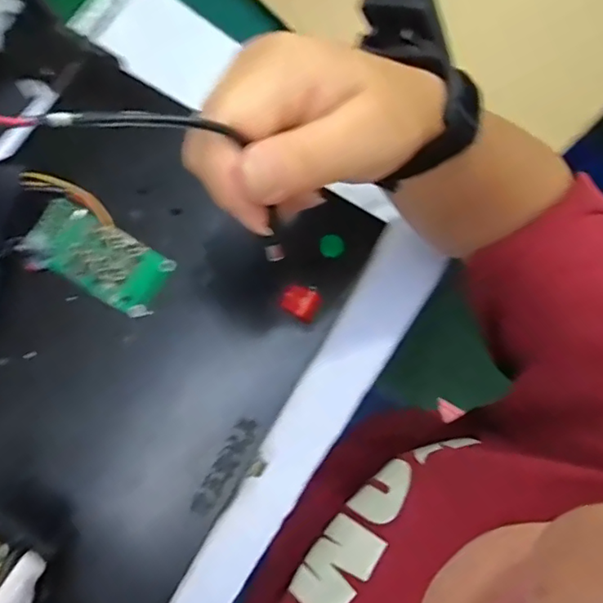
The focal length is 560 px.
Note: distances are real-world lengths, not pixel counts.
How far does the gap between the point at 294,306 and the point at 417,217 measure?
0.339ft

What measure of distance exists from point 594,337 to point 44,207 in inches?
12.06

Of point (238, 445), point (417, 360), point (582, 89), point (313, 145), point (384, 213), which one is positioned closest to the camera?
point (313, 145)

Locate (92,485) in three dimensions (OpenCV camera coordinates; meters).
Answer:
(-0.126, 0.111, 0.338)

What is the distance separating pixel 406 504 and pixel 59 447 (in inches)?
8.21

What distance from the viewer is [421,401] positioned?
881 millimetres

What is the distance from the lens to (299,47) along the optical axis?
0.601 feet

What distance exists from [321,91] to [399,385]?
0.748m

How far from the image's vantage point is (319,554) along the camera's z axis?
1.133 feet

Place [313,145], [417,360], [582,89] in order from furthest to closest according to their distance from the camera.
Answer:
[417,360], [582,89], [313,145]

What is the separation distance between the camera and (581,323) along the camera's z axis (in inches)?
10.57

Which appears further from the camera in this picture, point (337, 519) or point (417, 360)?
point (417, 360)

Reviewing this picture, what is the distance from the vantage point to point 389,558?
0.313 metres

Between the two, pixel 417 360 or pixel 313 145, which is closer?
pixel 313 145

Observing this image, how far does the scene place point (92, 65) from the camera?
1.231 ft

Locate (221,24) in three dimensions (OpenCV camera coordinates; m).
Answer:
(-0.063, -0.218, 0.439)

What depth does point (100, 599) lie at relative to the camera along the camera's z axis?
31.7 centimetres

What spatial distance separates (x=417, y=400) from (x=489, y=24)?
0.557 meters

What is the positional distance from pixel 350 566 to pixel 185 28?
0.399 metres

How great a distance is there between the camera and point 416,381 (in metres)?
0.877

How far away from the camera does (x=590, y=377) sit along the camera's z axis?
25.8 cm

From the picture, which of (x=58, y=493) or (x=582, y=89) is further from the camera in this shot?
(x=582, y=89)

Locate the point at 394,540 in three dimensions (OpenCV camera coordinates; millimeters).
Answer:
(53, 136, 318)
